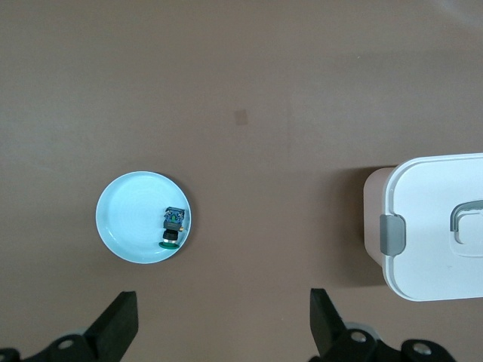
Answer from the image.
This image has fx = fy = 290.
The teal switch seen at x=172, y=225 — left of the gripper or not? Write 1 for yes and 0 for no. 1
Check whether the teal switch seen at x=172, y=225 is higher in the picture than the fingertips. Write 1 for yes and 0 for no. 1
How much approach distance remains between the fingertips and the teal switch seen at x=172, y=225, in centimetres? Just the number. 39.4
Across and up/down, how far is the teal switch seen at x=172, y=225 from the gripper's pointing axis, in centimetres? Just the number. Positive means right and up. -12.8, -5.1
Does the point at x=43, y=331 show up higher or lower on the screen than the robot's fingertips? lower
